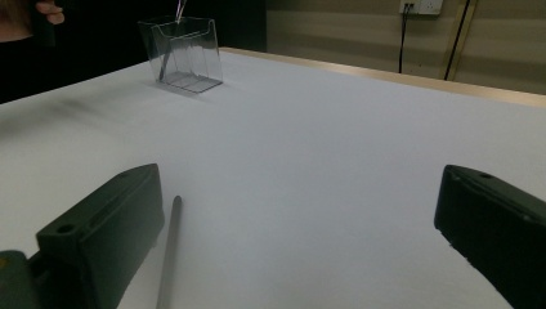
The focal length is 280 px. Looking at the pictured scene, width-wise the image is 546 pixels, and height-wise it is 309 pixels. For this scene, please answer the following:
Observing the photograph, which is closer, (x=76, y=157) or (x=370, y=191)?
(x=370, y=191)

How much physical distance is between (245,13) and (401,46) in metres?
0.774

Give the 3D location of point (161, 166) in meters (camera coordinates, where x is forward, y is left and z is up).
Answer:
(0.291, 0.116, -0.013)

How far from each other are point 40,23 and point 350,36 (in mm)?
1402

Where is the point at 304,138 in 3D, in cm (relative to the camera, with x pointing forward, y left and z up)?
(31.5, -3.6, 1.8)

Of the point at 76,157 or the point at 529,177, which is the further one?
the point at 76,157

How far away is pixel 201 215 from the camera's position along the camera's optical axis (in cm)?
23.0

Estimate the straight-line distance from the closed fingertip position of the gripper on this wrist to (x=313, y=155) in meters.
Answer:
0.178

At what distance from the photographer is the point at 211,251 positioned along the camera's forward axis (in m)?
0.201

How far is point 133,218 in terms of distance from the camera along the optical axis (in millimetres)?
69

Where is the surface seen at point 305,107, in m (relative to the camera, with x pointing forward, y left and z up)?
(0.380, -0.045, 0.063)

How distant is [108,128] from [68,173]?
95 millimetres

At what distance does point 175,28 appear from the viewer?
0.462 meters

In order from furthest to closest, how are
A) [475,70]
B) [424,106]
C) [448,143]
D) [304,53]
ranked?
[304,53] > [475,70] > [424,106] > [448,143]

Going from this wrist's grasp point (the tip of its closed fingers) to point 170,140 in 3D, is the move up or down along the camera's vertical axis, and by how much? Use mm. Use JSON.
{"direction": "up", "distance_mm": 22}

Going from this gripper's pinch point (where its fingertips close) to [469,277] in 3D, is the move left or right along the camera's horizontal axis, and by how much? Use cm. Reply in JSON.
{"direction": "right", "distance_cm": 11.1}

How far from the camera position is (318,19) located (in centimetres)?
155.3

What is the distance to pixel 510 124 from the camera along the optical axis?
0.308 m

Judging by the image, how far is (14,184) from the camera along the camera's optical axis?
0.281 metres

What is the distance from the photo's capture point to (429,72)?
1357 millimetres

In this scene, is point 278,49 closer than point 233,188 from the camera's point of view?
No

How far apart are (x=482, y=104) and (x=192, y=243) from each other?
37.7 centimetres

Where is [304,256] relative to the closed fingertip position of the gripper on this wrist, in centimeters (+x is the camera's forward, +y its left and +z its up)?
(7.9, -1.3, -6.4)

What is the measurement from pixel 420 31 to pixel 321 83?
1133 mm

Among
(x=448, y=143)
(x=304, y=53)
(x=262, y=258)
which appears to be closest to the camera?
(x=262, y=258)

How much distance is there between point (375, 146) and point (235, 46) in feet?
3.844

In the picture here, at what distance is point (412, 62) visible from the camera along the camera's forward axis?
1.376 meters
